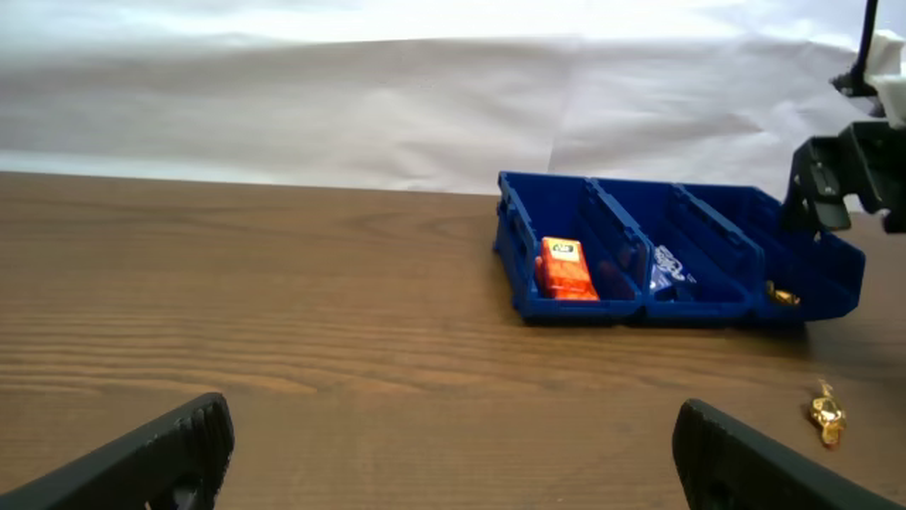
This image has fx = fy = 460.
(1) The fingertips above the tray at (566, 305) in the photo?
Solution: No.
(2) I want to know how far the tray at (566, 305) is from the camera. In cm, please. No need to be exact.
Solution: 38 centimeters.
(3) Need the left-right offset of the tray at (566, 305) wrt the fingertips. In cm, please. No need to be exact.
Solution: Right 8 centimeters.
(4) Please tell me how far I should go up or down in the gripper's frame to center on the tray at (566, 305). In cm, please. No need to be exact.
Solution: Down 13 centimeters.
